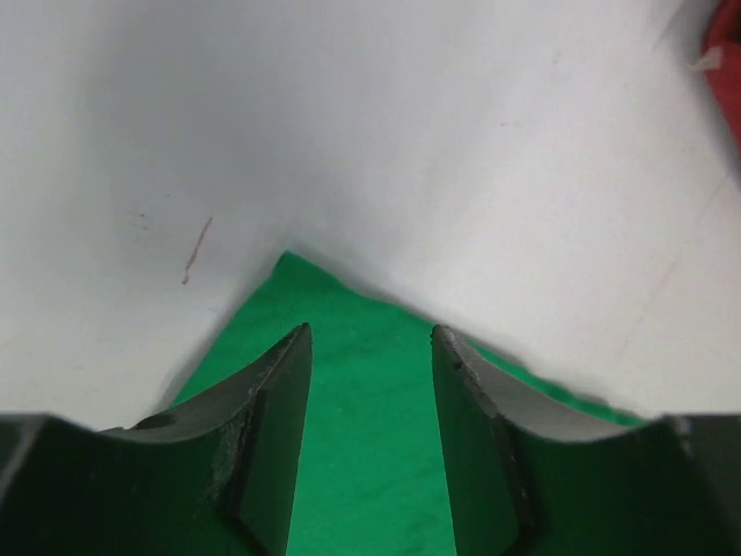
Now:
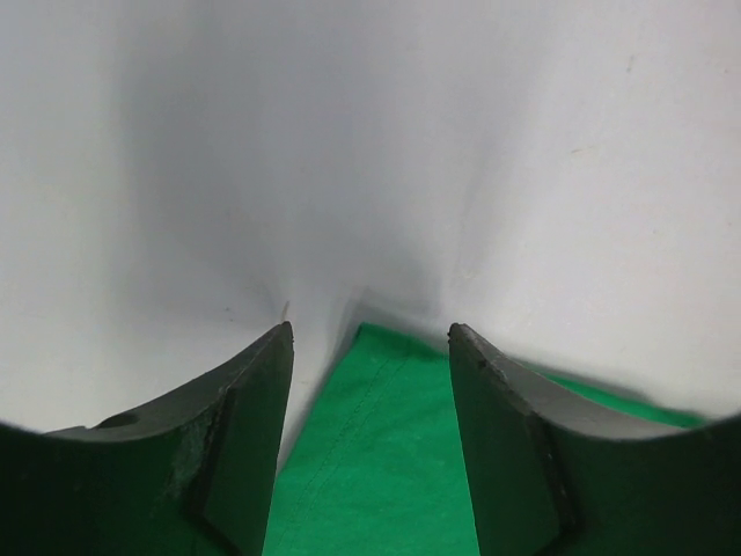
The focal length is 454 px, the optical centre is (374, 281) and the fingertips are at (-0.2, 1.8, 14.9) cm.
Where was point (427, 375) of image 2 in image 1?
[340, 315]
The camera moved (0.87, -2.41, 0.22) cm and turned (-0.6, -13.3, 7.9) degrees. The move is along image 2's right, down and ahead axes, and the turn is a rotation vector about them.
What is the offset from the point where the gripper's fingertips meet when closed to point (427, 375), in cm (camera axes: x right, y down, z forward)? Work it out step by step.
In image 1: (340, 315)
Lens distortion: small
Without the rotation = (340, 315) rotated by (0.6, 13.3, -7.9) degrees = (450, 308)
Disparity in y = 308 − 375 = -67 px
Pixels from centre = 308 − 281 = 27 px
Depth = (focal length × move down − pixels from centre × move ahead) / disparity = (454 × (-2.41) − 27 × 0.22) / (-67) = (-1094.14 − 5.94) / (-67) = -1100.08 / (-67) = 16.4 cm
Right of the camera = (x − centre x) × depth / focal length = (427 − 374) × 16.4 / 454 = 1.9 cm
Down from the camera = (y − centre y) × depth / focal length = (375 − 281) × 16.4 / 454 = 3.4 cm
Offset = (right, down, depth) − fingertips = (1.9, 3.4, 16.4) − (-0.2, 1.8, 14.9) = (2.1, 1.6, 1.5) cm
If I closed now, would that point be between the fingertips? no
